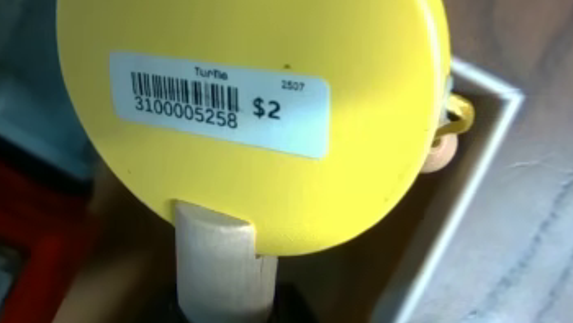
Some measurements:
the point at x=151, y=279-the point at x=228, y=179 closer to camera ... the point at x=228, y=179
camera depth of the point at x=198, y=84 ... 6.2 centimeters
the point at x=256, y=107 depth ... 6.1 centimeters
